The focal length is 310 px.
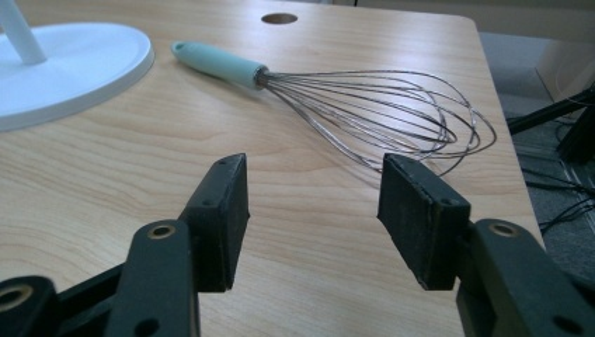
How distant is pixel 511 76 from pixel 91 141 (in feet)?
6.440

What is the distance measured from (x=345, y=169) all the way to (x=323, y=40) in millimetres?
191

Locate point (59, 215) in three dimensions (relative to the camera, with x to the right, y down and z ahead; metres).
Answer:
(-0.130, 0.026, 0.166)

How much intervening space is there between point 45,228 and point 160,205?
0.059 metres

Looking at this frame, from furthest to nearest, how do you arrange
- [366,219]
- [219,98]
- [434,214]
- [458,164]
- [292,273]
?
1. [219,98]
2. [458,164]
3. [366,219]
4. [292,273]
5. [434,214]

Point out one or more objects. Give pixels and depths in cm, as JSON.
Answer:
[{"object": "whisk", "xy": [351, 106], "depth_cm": 23.4}]

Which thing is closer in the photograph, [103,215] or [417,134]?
[103,215]

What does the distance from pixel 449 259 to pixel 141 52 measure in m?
0.302

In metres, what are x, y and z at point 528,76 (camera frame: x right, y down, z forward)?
(1.232, -0.488, 1.609)

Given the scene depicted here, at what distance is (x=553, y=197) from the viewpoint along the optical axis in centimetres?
108.3

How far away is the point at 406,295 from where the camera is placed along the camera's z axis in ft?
0.437

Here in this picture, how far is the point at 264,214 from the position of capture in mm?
165

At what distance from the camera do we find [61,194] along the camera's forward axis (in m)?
0.176

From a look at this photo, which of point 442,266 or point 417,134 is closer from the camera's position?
point 442,266

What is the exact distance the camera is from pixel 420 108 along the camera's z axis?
0.759ft

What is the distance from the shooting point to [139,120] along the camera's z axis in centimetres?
22.6

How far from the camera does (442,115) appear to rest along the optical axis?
225 millimetres

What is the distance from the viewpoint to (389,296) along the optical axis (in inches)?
5.22
